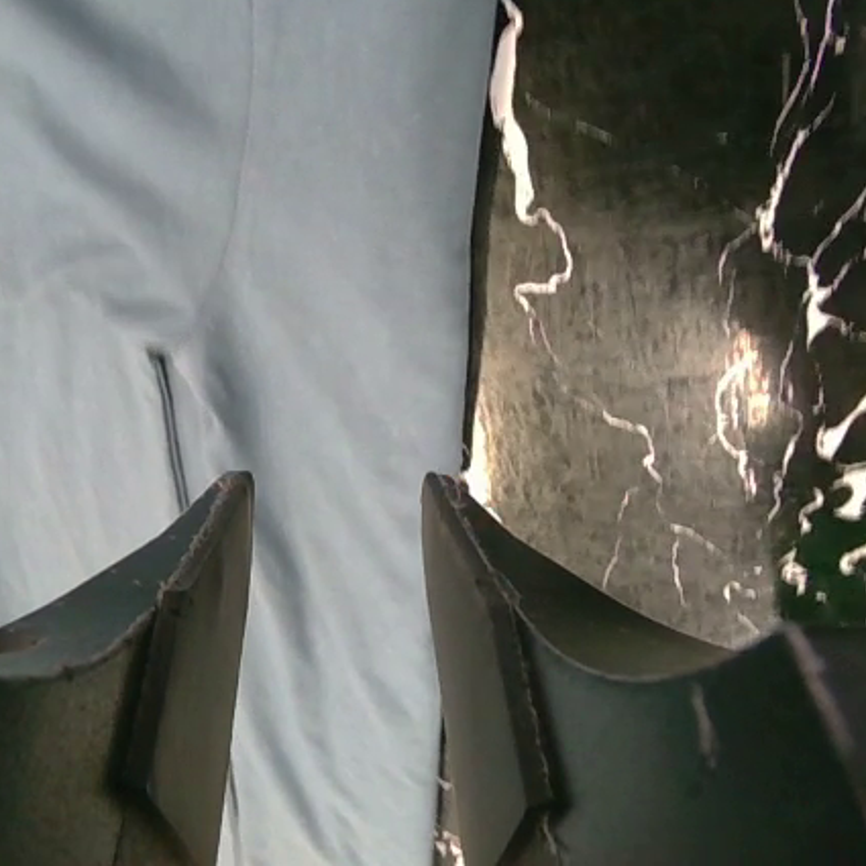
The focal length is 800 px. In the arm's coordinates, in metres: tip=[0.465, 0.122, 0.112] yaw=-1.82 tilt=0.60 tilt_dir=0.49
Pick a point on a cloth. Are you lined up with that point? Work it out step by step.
Cloth: at (157, 131)
Where the gripper would land if it went straight down: (482, 317)
Gap right in the picture ≈ -0.105 m
Gap up in the picture ≈ 0.048 m
Picture right, in the arm's axes = (cos(yaw), sin(yaw)) = (cos(-1.82), sin(-1.82)) = (-0.247, -0.969)
Picture up, in the arm's axes = (-sin(yaw), cos(yaw)) = (0.969, -0.247)
Move = gap right × picture right + gap up × picture up = -0.105 × (-0.247, -0.969) + 0.048 × (0.969, -0.247) = (0.072, 0.090) m
Target = tip + move = (0.465, 0.122) + (0.072, 0.090) = (0.537, 0.212) m
Length of the move = √(0.072² + 0.090²) = 0.115 m
Lined up (within 0.02 m)? 0.115 ≥ 0.02, so no
